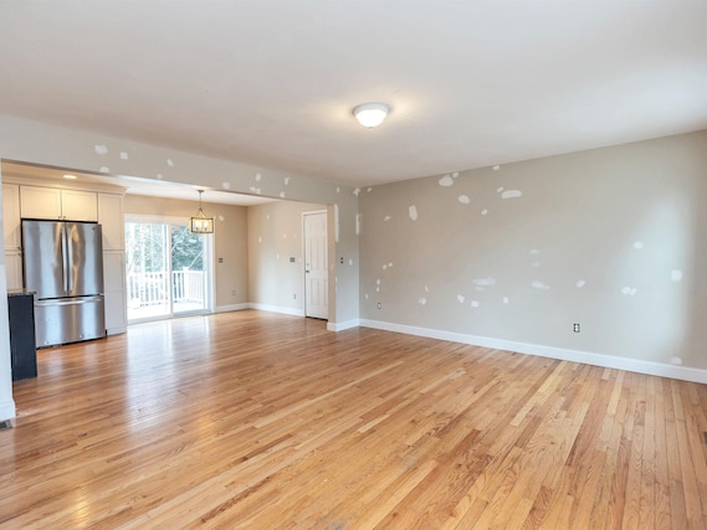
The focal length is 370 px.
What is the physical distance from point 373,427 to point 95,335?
4.83 meters

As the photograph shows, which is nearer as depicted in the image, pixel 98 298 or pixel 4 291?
pixel 4 291

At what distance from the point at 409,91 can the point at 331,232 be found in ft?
12.0

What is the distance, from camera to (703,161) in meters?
3.69

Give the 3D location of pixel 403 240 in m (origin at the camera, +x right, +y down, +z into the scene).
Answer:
(0.78, -0.40, 5.89)

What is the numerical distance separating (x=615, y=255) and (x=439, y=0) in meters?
3.67

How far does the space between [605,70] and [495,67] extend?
2.38 feet

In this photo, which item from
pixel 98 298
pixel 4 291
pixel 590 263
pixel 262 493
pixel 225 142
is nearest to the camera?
pixel 262 493

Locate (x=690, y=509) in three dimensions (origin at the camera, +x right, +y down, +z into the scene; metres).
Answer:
(1.72, 1.25, 1.95)

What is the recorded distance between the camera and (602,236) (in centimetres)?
421

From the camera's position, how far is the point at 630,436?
8.86 ft

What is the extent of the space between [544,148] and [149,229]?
6.93 meters

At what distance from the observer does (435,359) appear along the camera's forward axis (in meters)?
4.53

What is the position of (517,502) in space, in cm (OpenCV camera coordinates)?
(87, 126, 198)

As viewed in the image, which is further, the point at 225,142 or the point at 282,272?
the point at 282,272

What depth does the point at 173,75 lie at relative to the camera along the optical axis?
226cm

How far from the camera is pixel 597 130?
359cm

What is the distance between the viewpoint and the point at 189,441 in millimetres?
2528

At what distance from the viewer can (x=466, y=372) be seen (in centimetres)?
403

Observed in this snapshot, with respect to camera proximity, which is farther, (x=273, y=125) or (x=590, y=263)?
(x=590, y=263)

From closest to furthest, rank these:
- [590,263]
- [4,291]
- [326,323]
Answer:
[4,291] → [590,263] → [326,323]

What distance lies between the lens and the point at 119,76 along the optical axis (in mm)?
2254

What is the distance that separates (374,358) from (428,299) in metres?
1.52
